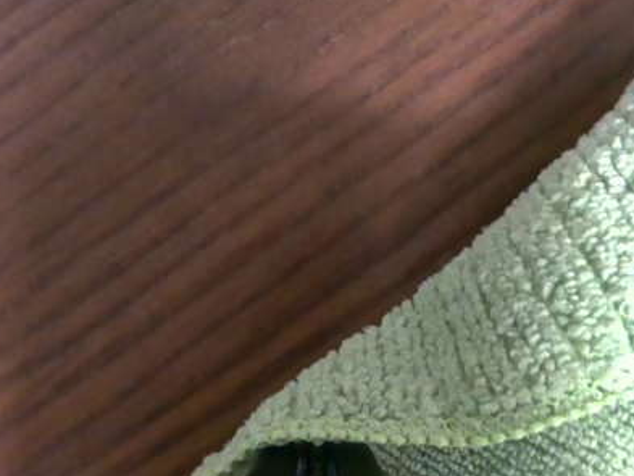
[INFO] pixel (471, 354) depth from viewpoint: 88 millimeters
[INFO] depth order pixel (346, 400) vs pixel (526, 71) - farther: pixel (526, 71)
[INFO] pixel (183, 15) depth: 105 millimeters
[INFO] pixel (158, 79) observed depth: 104 millimeters
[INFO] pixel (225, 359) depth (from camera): 100 millimeters
